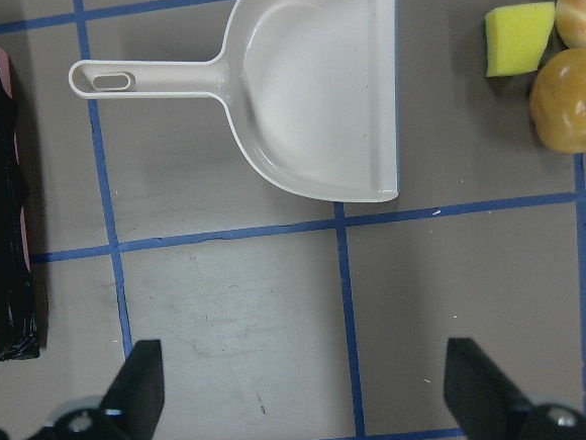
1. A person faces the camera. To push the yellow sponge at [517, 29] toward the dustpan handle at [95, 78], which way should they slide it, their right or left?
right
2. If the dustpan handle at [95, 78] got shoved away from the yellow sponge at [517, 29], would it move to the right from the camera's view?
no
